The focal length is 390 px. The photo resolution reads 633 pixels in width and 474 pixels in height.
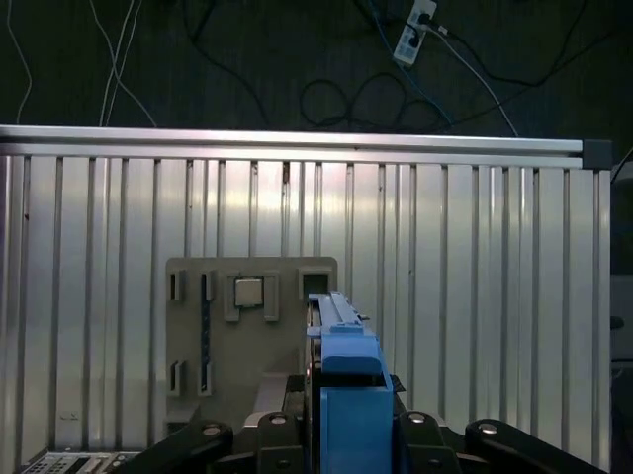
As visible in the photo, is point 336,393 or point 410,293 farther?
point 410,293

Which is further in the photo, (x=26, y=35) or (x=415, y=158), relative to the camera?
(x=26, y=35)

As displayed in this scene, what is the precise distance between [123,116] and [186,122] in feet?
0.712

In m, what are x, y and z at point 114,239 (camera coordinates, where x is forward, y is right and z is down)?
(0.480, -0.247, -0.004)

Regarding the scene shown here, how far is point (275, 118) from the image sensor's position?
52.47 inches

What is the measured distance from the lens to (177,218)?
0.484 metres

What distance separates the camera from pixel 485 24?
53.92 inches

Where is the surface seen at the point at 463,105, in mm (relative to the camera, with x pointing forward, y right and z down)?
(1358, 517, -481)

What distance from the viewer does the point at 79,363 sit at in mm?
474

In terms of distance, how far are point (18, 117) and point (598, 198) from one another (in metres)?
1.645

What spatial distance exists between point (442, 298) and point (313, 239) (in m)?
0.179

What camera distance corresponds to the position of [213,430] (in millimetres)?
108

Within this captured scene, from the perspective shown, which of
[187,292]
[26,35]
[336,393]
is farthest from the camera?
[26,35]

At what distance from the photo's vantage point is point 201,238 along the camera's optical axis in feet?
1.588

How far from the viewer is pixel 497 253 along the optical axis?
0.495 m

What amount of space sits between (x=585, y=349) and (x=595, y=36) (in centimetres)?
142.0

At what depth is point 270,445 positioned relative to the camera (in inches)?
3.84
